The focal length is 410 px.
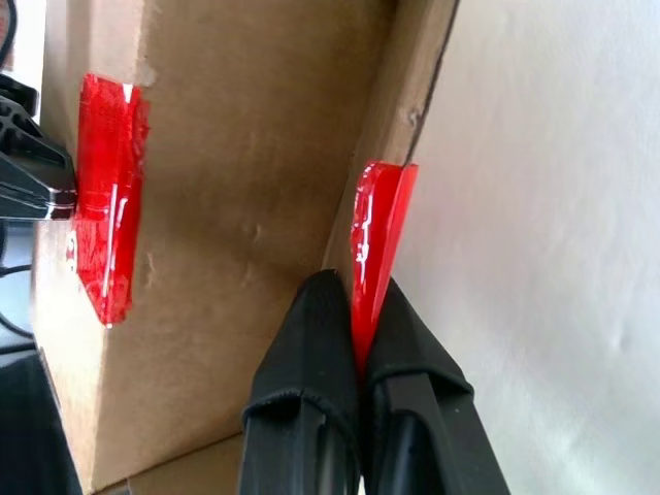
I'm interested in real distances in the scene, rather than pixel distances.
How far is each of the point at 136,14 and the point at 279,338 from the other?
0.198ft

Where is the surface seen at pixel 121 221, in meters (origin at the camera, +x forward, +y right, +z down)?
(0.080, -0.039, -0.004)

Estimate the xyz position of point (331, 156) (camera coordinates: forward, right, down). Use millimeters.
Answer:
(102, 3, -22)

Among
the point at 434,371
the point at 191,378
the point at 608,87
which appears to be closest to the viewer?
the point at 434,371

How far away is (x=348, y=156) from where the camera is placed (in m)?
0.104

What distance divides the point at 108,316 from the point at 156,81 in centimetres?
5.1

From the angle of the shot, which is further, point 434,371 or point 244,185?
point 244,185

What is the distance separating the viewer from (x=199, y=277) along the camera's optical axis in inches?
3.81

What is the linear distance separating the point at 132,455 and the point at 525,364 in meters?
0.112

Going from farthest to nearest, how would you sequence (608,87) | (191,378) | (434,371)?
(191,378) > (608,87) > (434,371)

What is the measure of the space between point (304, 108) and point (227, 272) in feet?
0.142

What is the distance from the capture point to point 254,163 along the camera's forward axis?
0.092 meters

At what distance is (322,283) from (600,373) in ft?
0.217

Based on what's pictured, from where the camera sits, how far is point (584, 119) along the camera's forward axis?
0.090 m

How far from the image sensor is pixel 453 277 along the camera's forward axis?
11.3cm

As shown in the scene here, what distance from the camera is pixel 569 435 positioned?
9.4 cm

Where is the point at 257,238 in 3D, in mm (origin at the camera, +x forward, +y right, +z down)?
(100, -15, -1)

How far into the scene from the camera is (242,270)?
0.334 ft

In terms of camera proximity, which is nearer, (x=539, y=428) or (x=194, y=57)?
(x=194, y=57)

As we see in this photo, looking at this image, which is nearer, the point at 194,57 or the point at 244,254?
the point at 194,57

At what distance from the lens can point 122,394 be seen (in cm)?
10.4

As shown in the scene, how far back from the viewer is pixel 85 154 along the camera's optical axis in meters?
0.099
